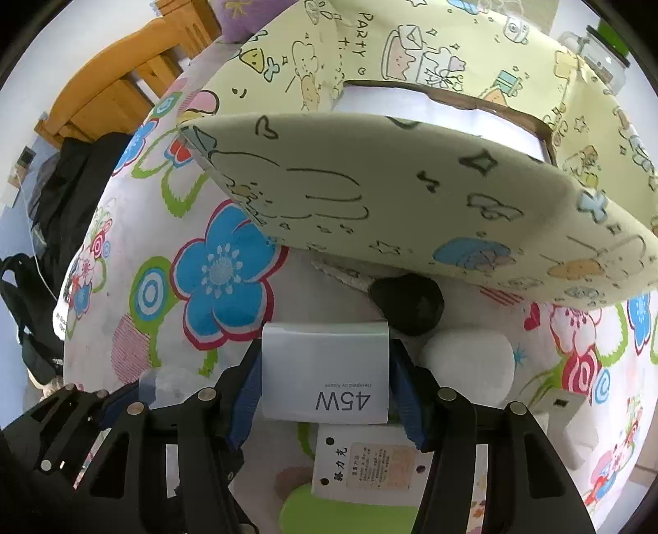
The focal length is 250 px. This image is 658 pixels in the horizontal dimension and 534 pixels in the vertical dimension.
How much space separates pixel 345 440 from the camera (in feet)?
0.324

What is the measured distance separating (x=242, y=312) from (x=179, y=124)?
108 millimetres

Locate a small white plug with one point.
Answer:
(564, 411)

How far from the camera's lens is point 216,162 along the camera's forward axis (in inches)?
2.55

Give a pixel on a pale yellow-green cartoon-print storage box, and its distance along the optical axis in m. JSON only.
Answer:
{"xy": [411, 193], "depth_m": 0.058}

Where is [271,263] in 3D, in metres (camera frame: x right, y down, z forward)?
(-0.032, -0.010, 0.143)

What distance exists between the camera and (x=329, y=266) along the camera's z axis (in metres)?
0.138

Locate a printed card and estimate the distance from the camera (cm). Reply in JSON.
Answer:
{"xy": [370, 460], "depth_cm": 9.3}

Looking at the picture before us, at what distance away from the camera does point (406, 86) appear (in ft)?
0.472

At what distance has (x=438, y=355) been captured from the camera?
10.6 centimetres

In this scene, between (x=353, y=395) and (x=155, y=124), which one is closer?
(x=353, y=395)

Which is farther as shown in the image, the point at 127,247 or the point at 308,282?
the point at 127,247

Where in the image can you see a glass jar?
[596, 54]

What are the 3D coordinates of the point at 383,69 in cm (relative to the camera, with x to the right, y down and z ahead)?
(4.0, -15.2, 13.0)

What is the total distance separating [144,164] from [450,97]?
11.31 inches

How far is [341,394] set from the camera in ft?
0.320

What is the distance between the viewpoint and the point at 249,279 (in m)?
0.143

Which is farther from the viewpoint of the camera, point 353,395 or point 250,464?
point 250,464

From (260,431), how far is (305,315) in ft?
0.242

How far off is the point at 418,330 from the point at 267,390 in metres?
0.079

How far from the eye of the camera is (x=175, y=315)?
146 mm
